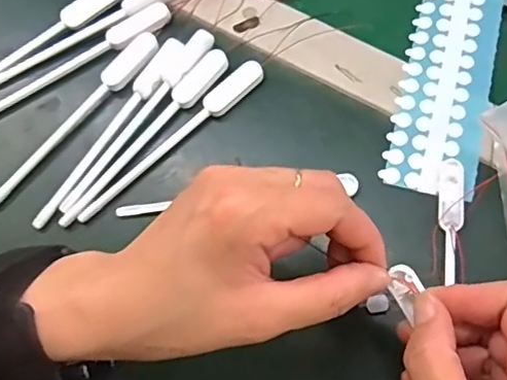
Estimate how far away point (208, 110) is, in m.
0.363
